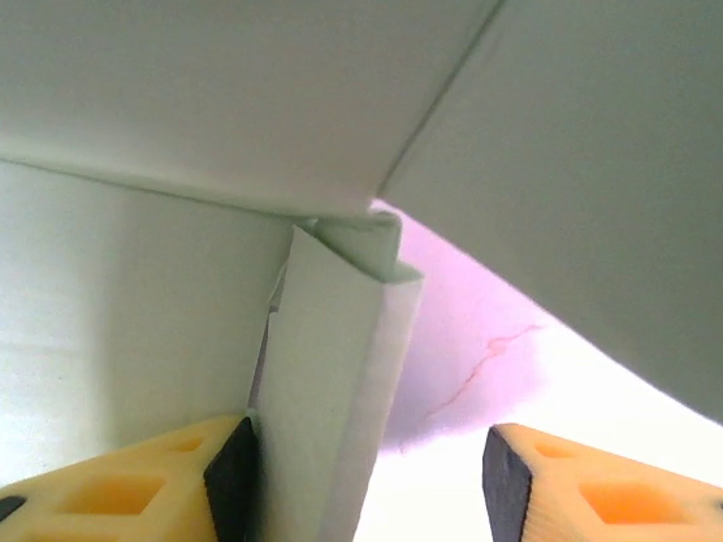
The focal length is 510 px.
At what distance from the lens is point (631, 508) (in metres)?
0.071

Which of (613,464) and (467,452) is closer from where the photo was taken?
(613,464)

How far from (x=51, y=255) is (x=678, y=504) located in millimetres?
94

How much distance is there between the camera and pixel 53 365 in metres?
0.083

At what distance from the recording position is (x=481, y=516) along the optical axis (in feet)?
0.371

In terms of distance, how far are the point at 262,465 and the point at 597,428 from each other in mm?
77

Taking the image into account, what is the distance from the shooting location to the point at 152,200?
0.264 feet

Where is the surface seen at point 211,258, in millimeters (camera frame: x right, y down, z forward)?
(-25, -2, 85)

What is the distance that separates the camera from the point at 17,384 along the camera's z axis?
82mm

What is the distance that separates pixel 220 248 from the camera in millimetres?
85

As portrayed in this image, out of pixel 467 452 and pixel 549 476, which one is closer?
pixel 549 476

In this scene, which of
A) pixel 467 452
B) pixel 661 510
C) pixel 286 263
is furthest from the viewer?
pixel 467 452

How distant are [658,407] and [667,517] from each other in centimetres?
6.6

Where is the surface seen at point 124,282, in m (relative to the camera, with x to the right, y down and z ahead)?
(-0.038, 0.002, 0.082)

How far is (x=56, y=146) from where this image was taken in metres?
0.072

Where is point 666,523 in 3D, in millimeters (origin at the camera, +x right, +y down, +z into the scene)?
(38, 32, 63)

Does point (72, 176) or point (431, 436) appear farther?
point (431, 436)

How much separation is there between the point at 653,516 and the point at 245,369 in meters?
0.066

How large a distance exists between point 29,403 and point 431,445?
7.4 cm

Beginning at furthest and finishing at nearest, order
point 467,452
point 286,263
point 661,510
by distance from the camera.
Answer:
point 467,452
point 286,263
point 661,510

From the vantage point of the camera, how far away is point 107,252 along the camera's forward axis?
0.265 ft

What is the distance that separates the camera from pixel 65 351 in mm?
82

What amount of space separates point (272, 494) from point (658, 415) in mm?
93
